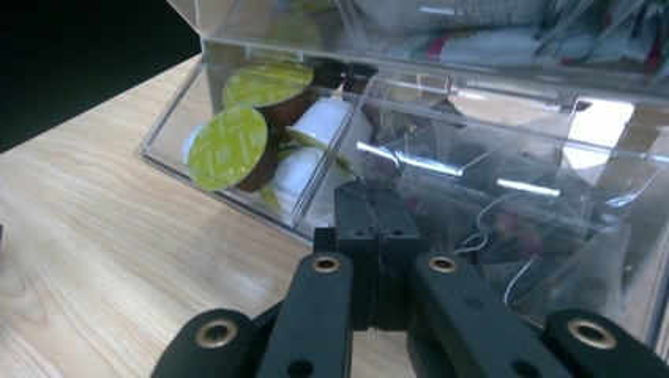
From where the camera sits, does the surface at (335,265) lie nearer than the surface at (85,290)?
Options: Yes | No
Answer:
Yes
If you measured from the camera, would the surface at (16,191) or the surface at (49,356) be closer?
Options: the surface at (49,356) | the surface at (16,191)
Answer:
the surface at (49,356)
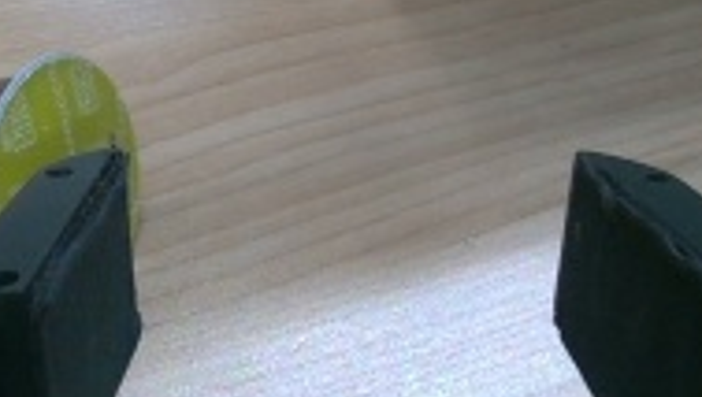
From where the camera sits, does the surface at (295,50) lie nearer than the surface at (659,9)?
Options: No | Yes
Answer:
Yes
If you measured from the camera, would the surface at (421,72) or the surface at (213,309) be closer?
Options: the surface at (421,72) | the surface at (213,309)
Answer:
the surface at (213,309)
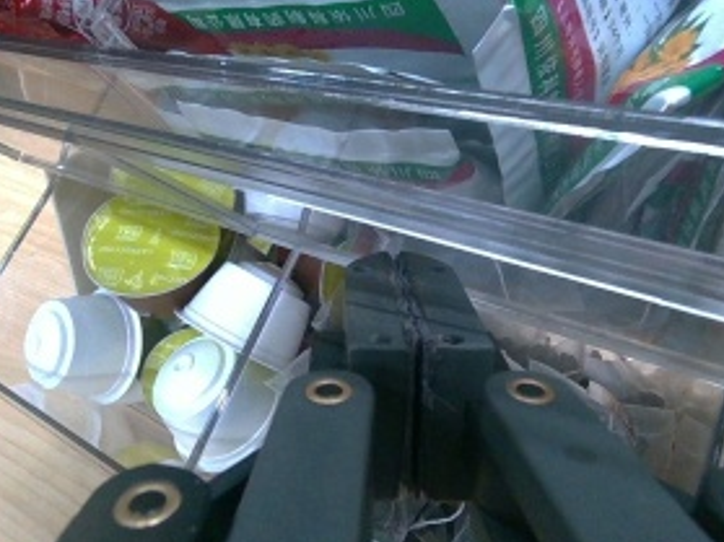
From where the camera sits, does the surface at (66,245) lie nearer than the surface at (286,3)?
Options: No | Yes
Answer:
No
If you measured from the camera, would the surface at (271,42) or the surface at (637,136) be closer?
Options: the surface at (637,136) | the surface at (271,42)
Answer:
the surface at (637,136)
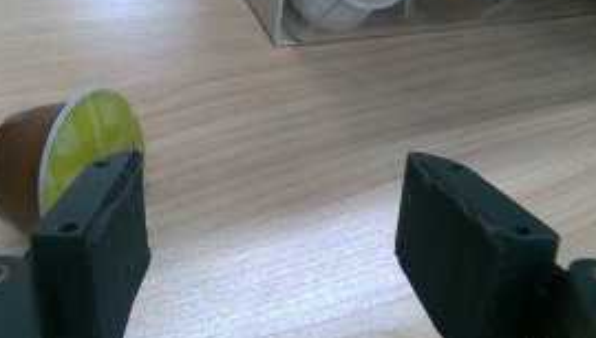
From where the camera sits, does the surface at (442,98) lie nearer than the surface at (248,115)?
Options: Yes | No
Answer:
No
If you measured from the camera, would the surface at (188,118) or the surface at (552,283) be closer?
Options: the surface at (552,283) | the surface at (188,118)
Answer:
the surface at (552,283)
